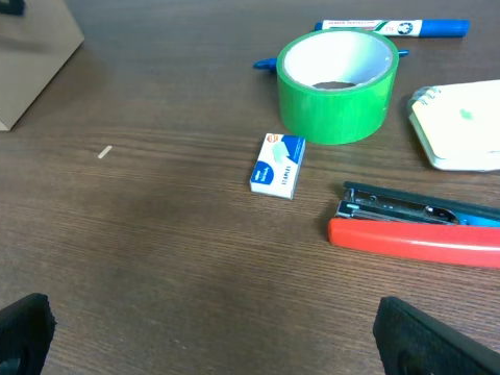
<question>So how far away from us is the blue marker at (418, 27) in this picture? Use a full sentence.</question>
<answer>The camera sees the blue marker at (418, 27) at a depth of 325 millimetres.</answer>
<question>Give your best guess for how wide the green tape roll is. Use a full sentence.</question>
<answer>To fit around the green tape roll, the fingers should spread 83 millimetres.</answer>
